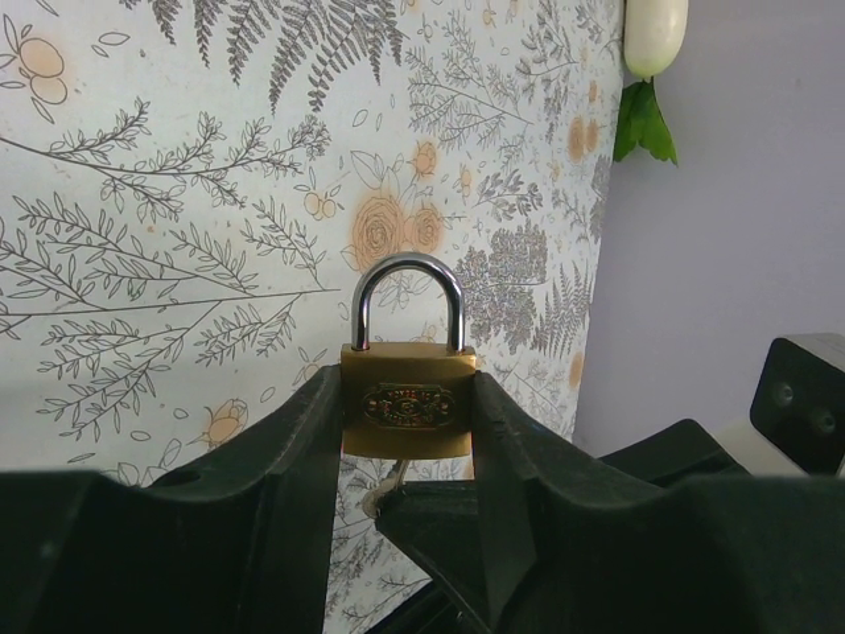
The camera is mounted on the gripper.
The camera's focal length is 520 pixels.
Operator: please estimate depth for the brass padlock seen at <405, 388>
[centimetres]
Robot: approximately 13.7 cm
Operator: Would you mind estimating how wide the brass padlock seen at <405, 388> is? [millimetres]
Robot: approximately 35 mm
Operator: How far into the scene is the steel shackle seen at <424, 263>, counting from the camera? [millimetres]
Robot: approximately 133 mm
